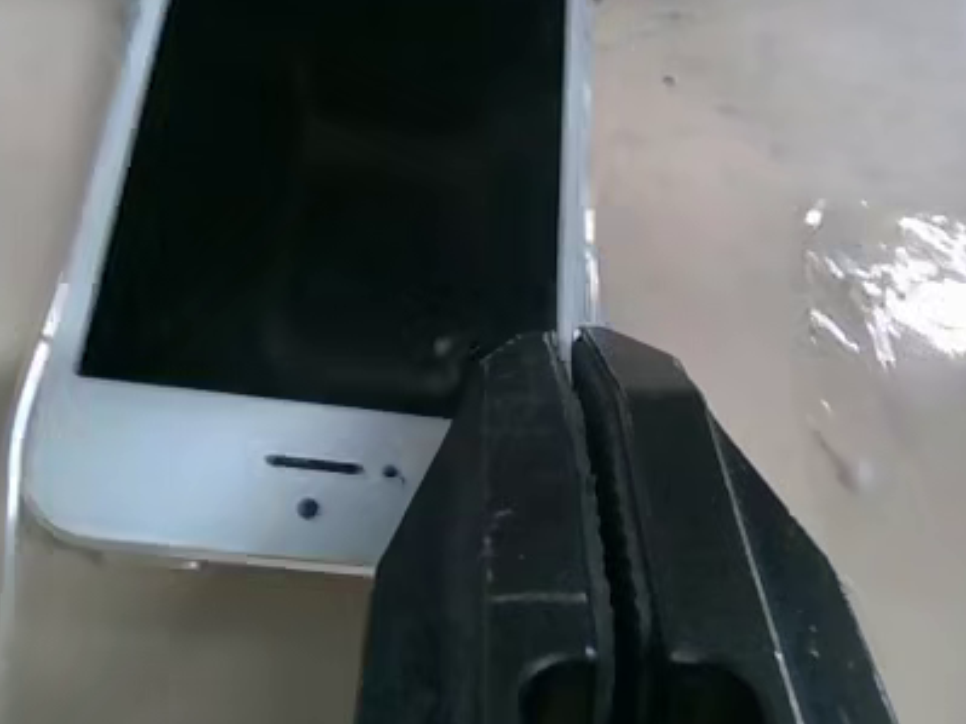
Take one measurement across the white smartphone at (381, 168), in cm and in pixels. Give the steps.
Actual span ≈ 5.6 cm
Endpoints: (114, 100), (584, 220)
Span in pixels = √((584 - 114)² + (220 - 100)²) = 485 px
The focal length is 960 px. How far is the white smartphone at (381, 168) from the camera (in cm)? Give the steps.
Distance = focal length × actual span / span in pixels = 960 × 5.6 / 485 = 11.1 cm
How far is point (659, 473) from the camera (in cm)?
6.9
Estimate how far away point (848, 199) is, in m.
0.14
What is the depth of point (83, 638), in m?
0.09
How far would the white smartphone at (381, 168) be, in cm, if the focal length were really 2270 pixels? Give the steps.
Distance = focal length × actual span / span in pixels = 2270 × 5.6 / 485 = 26.2 cm
